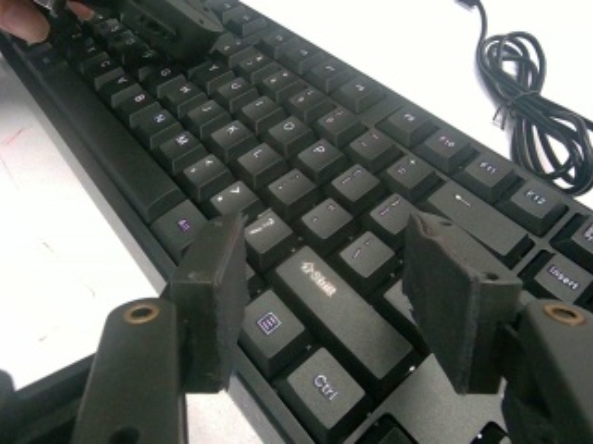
camera range to the spot at pixel [495, 239]: 13 cm
the coil near [538, 102] distance from lens: 18 cm
farther from camera (the spot at pixel [358, 396] vs the keyboard near [288, 139]): the keyboard near [288, 139]
the spot at pixel [199, 289] depth estimate: 7 cm
farther target (the spot at pixel [386, 74], the spot at pixel [228, 180]): the spot at pixel [386, 74]
point-to-point distance the keyboard near [288, 139]–the spot at pixel [228, 180]: 3 cm
3D distance between the spot at pixel [52, 32] and the coil near [538, 102]: 26 cm
distance between the spot at pixel [358, 396] and the spot at pixel [495, 239]: 7 cm
